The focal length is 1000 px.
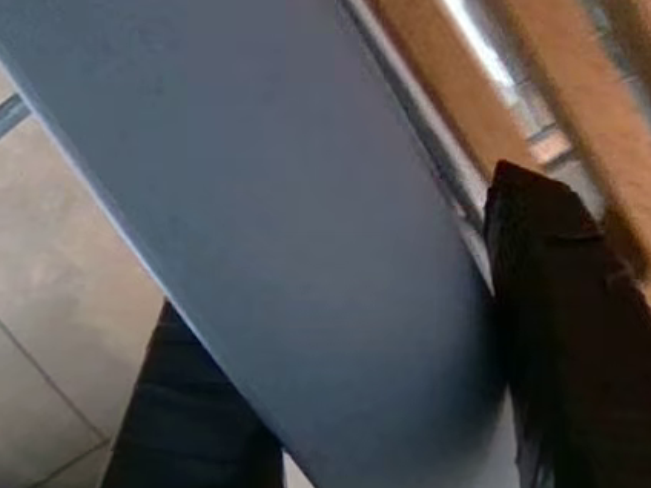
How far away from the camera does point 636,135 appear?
0.592ft

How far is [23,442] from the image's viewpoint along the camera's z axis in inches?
33.09

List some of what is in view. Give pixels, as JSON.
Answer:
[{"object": "blue plate", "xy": [223, 72]}]

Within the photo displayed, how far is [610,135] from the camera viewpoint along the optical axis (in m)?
0.179

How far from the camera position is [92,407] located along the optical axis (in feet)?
2.698
